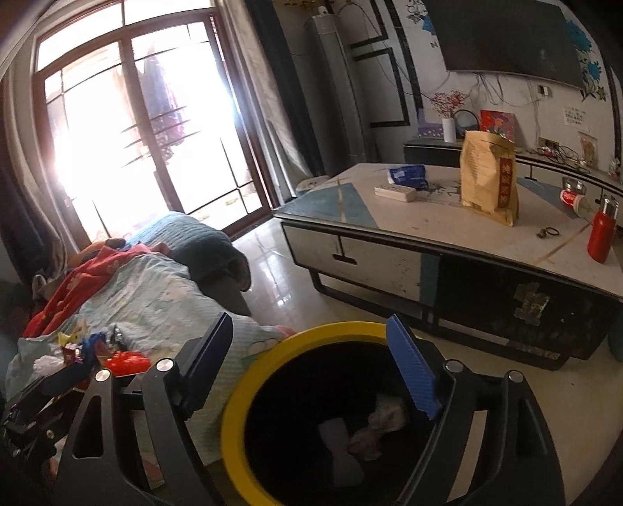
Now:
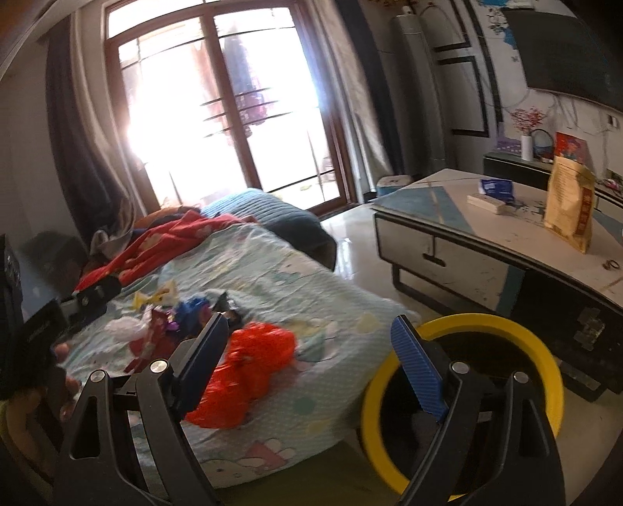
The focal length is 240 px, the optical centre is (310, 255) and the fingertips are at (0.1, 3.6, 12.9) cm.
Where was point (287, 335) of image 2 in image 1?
[139, 361]
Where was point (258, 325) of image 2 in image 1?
[121, 354]
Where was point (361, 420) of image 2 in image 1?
[221, 438]
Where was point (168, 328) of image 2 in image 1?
[75, 362]
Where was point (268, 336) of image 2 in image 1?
[125, 363]
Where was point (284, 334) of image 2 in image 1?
[137, 360]
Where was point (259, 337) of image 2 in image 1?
[118, 364]
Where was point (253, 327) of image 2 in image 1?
[117, 356]
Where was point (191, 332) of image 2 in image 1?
[91, 364]
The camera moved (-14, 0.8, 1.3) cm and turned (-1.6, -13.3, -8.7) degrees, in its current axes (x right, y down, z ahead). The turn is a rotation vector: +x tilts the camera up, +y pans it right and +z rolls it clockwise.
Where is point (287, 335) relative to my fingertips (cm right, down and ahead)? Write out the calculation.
Same point in image 1: (139, 361)
Lens distortion: too large to triangulate
Depth by eye ≈ 24.2 cm
Right of the camera ≈ -2.4 cm
Down from the camera ≈ 8.5 cm
Offset = (right, down, depth) - fingertips = (-2.4, 8.5, 24.2) - (0.1, 3.6, 12.9) = (-2.5, 4.9, 11.3) cm
Between the fingers? no
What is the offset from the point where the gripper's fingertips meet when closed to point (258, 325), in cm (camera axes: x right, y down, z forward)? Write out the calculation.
Same point in image 1: (121, 354)
Lens distortion: too large to triangulate
Depth by eye ≈ 24.9 cm
Right of the camera ≈ -5.6 cm
Down from the camera ≈ 7.7 cm
Offset = (right, down, depth) - fingertips = (-5.6, 7.7, 24.9) - (0.1, 3.6, 12.9) = (-5.7, 4.1, 12.0) cm
Between the fingers? no
